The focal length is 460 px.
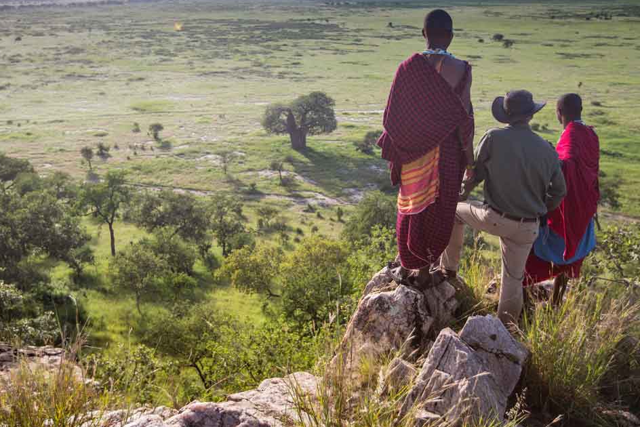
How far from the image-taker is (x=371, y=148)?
66535mm

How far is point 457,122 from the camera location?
522cm

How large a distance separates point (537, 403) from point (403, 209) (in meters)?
2.45

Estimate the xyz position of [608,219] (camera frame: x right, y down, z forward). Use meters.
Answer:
(27.33, 0.47, 44.70)

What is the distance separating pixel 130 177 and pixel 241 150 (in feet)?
56.1

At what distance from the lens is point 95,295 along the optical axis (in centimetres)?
3010

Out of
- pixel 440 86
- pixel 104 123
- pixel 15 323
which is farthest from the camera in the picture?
pixel 104 123

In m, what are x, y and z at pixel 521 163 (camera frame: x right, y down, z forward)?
(2.24, -0.57, 5.19)

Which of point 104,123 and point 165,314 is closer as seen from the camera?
point 165,314

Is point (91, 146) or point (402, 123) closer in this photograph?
point (402, 123)

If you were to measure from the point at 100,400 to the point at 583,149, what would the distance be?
610 centimetres

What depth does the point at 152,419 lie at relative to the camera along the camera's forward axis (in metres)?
3.28

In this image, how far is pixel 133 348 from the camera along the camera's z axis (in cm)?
1862

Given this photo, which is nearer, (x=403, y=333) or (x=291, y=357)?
(x=403, y=333)

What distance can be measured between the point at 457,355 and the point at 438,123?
2.54 m

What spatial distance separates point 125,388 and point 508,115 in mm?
4986

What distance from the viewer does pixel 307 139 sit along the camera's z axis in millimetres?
74701

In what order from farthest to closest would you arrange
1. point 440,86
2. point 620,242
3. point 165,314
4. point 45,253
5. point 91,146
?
point 91,146 > point 45,253 > point 165,314 > point 620,242 > point 440,86

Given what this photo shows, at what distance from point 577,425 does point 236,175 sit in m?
54.8

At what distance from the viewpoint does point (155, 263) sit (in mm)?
30278

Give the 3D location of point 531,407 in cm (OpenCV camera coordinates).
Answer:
(201, 185, 455)

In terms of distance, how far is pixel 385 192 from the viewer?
53.2 meters

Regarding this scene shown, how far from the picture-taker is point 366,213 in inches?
1496
